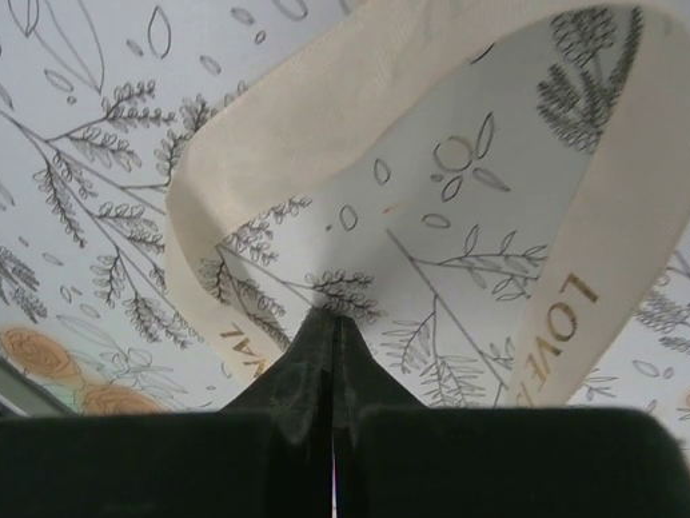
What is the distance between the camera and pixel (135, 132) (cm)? 12.0
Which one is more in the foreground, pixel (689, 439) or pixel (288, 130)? pixel (288, 130)
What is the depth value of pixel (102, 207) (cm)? 13.6
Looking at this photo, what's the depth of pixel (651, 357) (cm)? 14.3
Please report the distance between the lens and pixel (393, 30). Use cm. 9.7
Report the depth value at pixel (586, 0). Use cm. 8.9
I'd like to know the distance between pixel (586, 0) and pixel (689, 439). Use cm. 14.0
